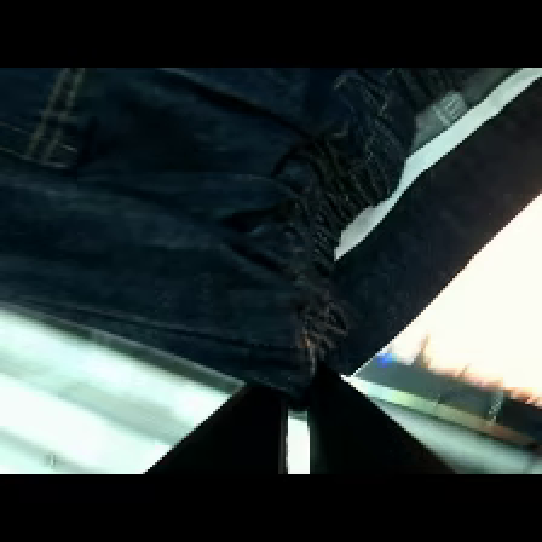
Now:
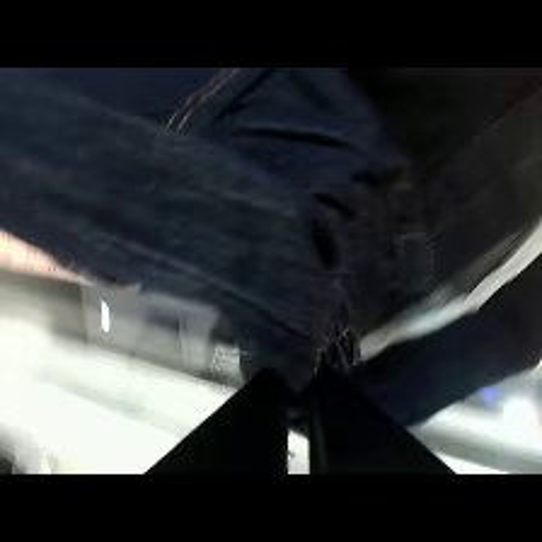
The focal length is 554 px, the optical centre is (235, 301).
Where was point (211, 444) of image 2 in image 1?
on the gripper
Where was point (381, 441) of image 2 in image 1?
on the gripper
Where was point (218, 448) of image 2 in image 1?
on the gripper
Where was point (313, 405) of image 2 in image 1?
on the gripper
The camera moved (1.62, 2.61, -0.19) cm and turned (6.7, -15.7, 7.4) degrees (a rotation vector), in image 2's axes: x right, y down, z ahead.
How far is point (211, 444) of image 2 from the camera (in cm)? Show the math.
Match in image 1: it moves with the camera, so can't triangulate
Estimated depth ≈ 10.8 cm
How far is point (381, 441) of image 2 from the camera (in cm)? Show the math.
Match in image 1: it moves with the camera, so can't triangulate
Estimated depth ≈ 10.9 cm
